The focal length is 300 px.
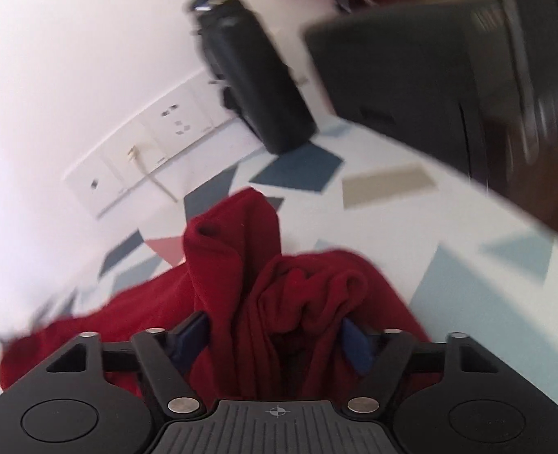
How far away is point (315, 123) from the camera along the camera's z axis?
0.400m

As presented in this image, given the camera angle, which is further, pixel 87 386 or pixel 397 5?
pixel 397 5

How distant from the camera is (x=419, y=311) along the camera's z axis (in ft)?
0.497

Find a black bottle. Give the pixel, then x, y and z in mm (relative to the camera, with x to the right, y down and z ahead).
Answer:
(255, 77), at (-28, -187, 348)

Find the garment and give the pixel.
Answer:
[300, 285]

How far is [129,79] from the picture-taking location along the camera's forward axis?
0.378 m

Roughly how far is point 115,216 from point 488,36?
1.788 ft

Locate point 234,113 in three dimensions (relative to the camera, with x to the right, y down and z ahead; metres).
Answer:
(-0.067, -0.173, 0.440)

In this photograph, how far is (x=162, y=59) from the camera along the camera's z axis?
37.9 centimetres

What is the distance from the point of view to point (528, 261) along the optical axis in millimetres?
133

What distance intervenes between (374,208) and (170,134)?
0.334 meters

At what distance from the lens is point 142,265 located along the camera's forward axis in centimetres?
35.6

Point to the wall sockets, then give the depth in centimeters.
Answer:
[145,163], 43.9 centimeters

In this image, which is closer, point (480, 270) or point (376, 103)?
point (480, 270)

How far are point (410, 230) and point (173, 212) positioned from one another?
0.342 m

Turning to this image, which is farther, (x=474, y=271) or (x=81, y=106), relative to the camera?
(x=81, y=106)

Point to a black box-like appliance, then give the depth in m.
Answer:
(431, 81), 0.220 m

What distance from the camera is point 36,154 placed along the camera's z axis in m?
0.377

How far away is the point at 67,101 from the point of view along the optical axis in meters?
0.360

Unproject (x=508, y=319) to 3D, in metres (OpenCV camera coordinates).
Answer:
(0.118, 0.045, 0.118)

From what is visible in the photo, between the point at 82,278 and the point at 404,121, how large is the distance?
533 mm
